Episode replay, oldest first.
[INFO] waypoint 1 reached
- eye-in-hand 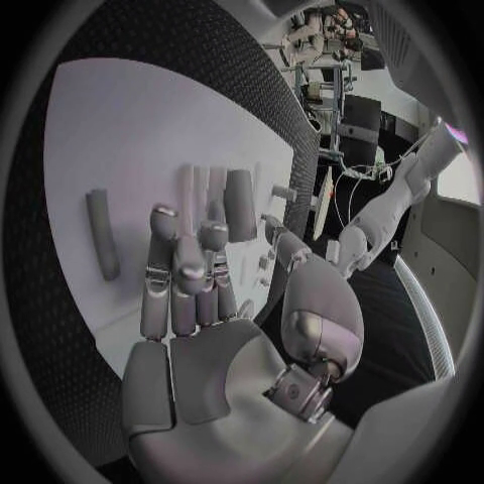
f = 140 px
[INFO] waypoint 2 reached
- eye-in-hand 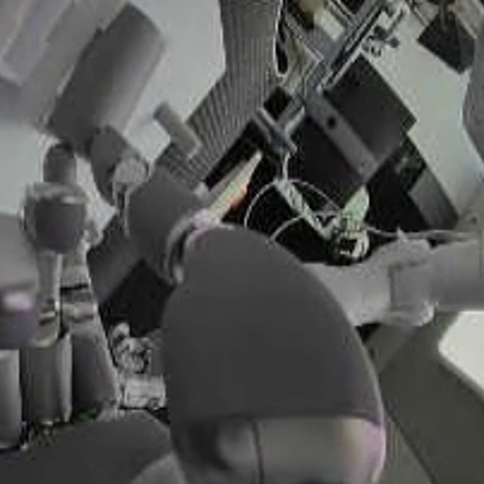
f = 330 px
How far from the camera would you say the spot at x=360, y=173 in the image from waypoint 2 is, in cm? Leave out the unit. 125.2
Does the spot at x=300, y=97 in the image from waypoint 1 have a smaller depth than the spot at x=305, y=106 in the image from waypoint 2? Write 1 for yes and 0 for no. 1
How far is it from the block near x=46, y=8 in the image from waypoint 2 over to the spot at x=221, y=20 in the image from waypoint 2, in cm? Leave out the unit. 20.4
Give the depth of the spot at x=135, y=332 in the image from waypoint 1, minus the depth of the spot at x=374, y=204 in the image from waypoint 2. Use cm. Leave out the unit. -290.5
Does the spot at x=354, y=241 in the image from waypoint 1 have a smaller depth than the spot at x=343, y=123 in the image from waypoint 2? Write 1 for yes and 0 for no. 1
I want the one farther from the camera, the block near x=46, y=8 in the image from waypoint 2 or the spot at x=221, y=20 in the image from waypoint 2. spot at x=221, y=20 in the image from waypoint 2
